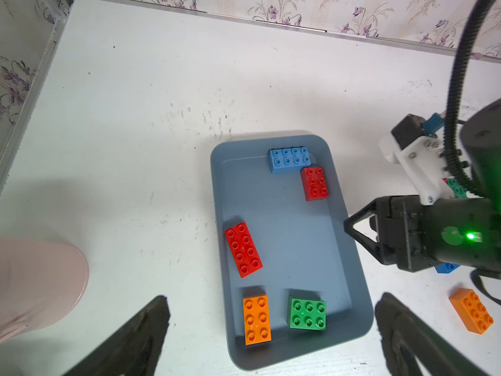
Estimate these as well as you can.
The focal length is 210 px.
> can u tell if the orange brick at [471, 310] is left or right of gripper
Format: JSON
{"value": "right"}
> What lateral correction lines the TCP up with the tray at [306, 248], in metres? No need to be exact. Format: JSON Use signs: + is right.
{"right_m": 0.05}
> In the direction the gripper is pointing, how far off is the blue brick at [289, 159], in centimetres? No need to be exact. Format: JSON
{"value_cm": 26}
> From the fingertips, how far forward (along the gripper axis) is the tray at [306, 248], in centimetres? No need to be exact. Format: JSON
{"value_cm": 18}
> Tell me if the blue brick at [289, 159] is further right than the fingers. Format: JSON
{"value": true}
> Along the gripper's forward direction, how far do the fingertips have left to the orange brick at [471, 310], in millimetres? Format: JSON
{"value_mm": 140}
